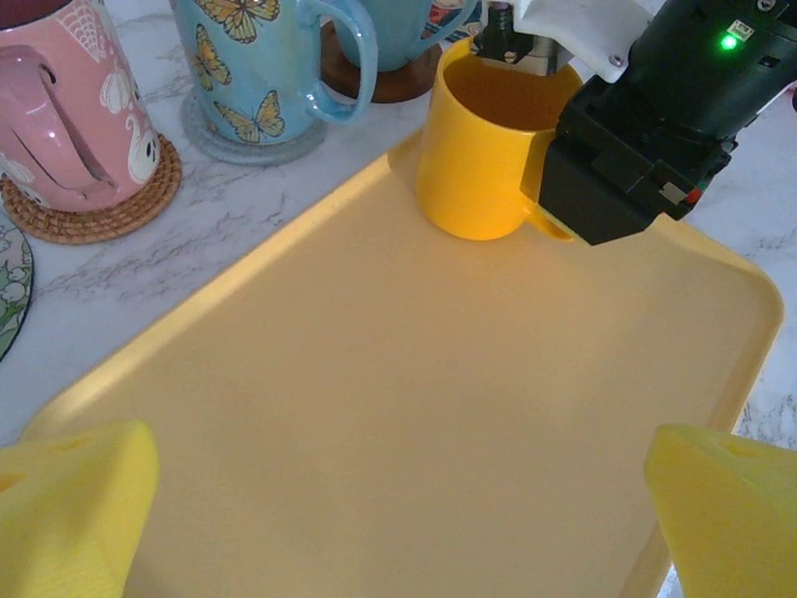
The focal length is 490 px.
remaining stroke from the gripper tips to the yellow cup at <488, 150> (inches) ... 7
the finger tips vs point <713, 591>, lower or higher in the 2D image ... higher
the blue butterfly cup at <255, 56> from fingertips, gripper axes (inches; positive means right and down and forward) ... -3, -2, +9
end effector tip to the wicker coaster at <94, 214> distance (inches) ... 11
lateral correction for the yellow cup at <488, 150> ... right
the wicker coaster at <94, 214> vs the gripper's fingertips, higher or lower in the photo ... higher
